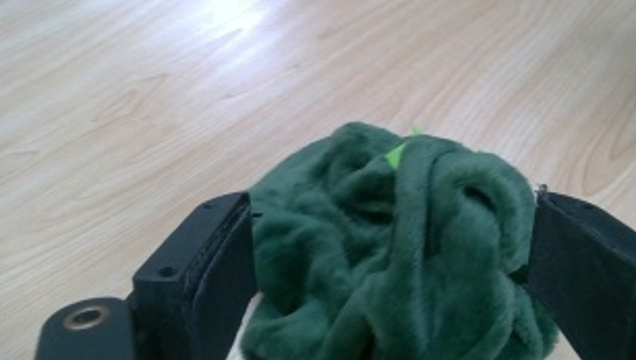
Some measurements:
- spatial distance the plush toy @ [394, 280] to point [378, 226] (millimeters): 48
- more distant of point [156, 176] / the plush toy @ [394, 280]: point [156, 176]
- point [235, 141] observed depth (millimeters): 300
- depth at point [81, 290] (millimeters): 245
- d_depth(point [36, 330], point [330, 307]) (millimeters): 44
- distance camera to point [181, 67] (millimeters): 340
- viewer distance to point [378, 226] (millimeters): 200
